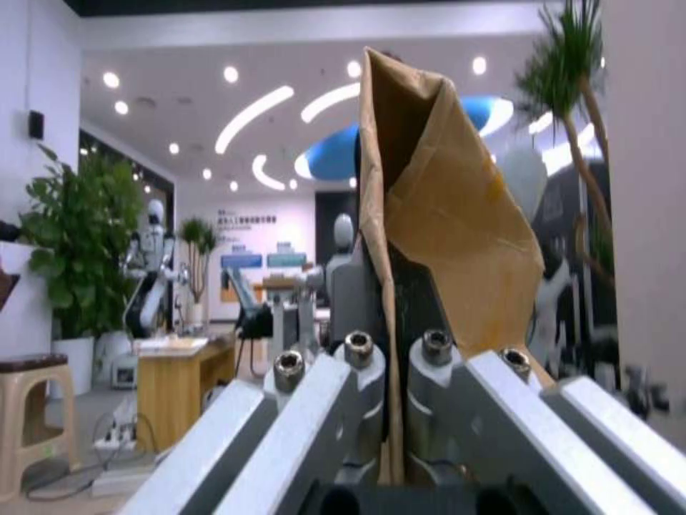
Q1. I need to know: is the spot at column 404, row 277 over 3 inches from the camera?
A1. Yes.

